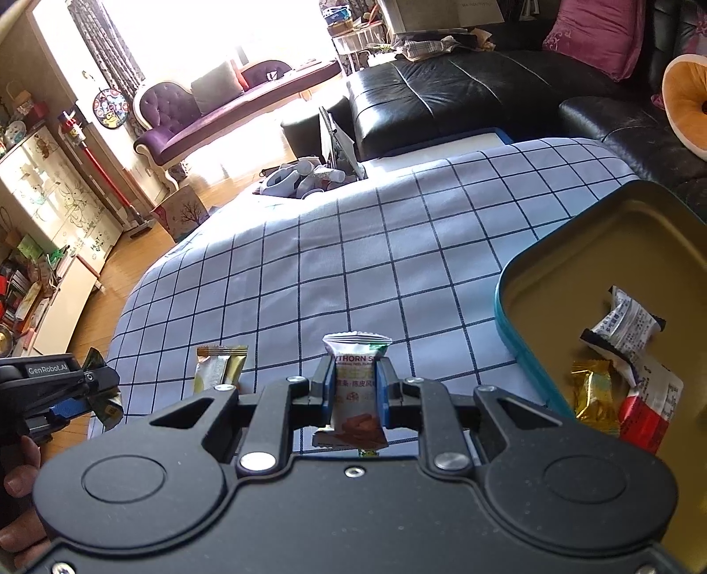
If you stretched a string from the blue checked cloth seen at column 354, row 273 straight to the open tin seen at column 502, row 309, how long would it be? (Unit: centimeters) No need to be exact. 13 centimetres
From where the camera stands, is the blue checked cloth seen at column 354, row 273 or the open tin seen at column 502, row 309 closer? The open tin
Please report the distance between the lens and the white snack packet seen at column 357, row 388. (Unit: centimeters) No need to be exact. 12 centimetres
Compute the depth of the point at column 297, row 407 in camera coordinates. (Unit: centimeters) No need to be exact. 9 centimetres
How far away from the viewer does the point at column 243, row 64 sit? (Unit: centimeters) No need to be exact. 215 centimetres
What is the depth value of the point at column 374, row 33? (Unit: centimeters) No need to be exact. 170 centimetres
